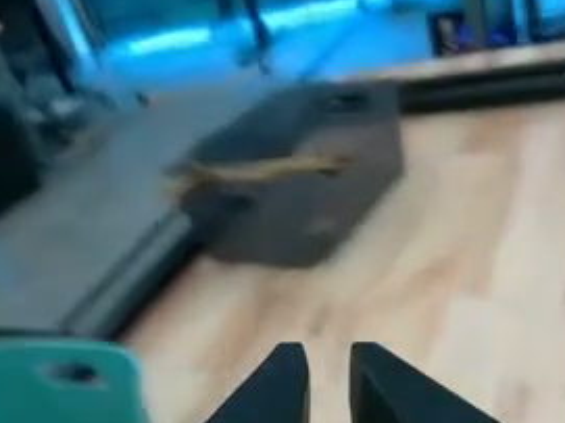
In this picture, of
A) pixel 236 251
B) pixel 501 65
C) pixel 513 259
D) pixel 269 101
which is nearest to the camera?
pixel 513 259

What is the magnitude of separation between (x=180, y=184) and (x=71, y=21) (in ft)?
14.945

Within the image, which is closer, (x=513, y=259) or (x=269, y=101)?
(x=513, y=259)

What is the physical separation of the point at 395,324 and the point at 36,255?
2.588 metres

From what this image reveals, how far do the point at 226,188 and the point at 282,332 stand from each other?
0.121 metres

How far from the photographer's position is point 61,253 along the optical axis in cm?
272.5

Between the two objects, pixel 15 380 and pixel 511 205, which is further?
pixel 511 205

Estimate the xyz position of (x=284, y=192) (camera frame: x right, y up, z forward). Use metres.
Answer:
(0.001, 0.013, 0.486)

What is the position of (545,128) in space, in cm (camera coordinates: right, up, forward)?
(23.8, 7.5, 62.5)

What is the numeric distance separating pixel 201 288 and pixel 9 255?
2.572m

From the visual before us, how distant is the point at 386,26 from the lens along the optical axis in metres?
3.992

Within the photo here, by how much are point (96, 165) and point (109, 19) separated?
1.555 m

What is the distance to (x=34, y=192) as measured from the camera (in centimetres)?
350.2

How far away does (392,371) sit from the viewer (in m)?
0.092

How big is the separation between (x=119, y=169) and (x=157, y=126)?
22.54 inches

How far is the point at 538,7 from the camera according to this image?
101.77 inches

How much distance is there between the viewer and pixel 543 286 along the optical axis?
16.59 inches

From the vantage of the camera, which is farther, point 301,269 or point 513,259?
point 301,269

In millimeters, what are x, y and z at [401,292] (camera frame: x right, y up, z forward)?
(80, -55, 456)

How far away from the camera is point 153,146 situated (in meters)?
3.628

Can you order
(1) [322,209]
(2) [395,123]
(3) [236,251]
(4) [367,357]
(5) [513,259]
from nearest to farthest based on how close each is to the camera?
(4) [367,357] → (5) [513,259] → (1) [322,209] → (3) [236,251] → (2) [395,123]

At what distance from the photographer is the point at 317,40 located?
417.3cm

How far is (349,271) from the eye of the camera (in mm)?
495
